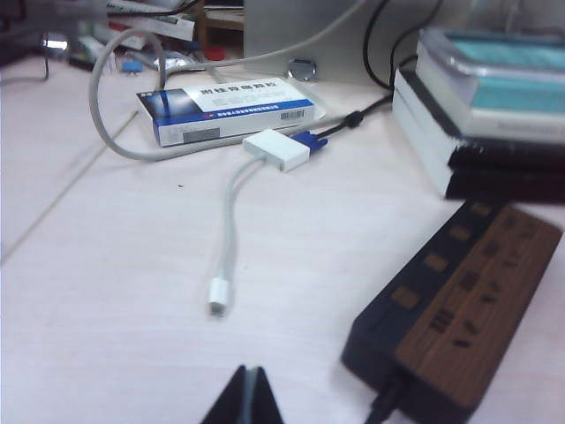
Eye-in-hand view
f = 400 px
[request] Could you tell me how far apart the spot at pixel 109,309 and the spot at pixel 7,74 really are?
[1] 0.453 metres
[2] 0.974 metres
[reply] 1
[request] Could you tell me how far apart the spot at pixel 239,115 and the spot at pixel 164,209 really are?
[1] 0.075 metres
[2] 0.037 metres
[3] 0.153 metres
[reply] 3
[request] Could you tell me how far apart the spot at pixel 269,126 and the spot at pixel 327,119 really are?
[1] 0.076 metres
[2] 0.361 metres
[3] 0.127 metres
[4] 0.214 metres
[reply] 1
[request] ok so the spot at pixel 222,193 and the spot at pixel 327,119, which one is further away from the camera in this shot
[1] the spot at pixel 222,193
[2] the spot at pixel 327,119
[reply] 2
